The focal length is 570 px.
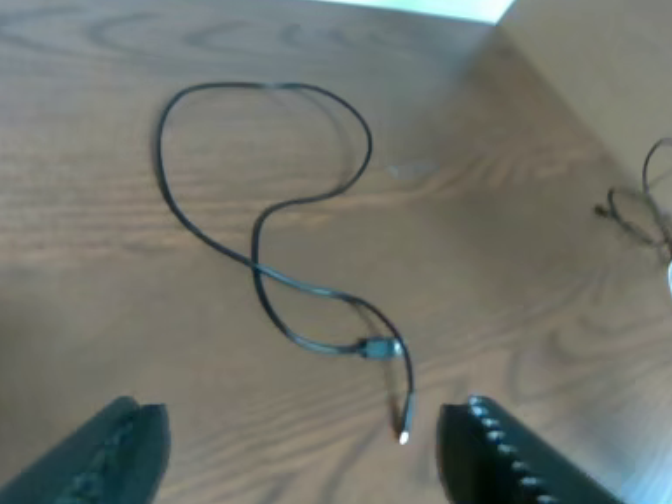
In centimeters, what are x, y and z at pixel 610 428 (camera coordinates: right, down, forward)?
(25.9, 16.7, 55.8)

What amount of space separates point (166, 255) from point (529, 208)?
48.4 centimetres

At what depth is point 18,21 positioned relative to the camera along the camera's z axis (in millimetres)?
475

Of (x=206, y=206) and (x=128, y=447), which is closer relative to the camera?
(x=128, y=447)

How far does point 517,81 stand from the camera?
0.954m

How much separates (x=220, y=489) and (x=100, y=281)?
157mm

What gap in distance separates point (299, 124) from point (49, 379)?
35.9cm

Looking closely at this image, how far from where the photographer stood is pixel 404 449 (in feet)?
1.402

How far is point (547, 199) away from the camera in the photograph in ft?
2.498

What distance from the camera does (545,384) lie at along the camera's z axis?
21.57 inches

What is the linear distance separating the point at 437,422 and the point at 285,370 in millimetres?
133

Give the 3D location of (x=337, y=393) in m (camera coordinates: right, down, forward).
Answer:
(0.001, 0.104, 0.426)

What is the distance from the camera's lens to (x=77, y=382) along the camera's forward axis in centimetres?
33.5

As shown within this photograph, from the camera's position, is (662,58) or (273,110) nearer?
(273,110)

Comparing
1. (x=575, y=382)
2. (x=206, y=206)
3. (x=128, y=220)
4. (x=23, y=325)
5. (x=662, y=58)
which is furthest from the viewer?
(x=662, y=58)

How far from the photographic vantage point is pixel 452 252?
1.948ft

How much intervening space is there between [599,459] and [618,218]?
42.2 cm

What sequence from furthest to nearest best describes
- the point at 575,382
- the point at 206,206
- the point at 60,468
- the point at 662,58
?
the point at 662,58, the point at 575,382, the point at 206,206, the point at 60,468

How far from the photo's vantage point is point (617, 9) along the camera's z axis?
3.023 feet

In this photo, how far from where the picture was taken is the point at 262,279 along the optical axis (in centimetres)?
45.1

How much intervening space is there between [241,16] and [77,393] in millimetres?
488

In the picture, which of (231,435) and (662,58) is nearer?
(231,435)

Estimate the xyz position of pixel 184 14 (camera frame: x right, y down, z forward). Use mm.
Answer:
(-167, -260, 602)
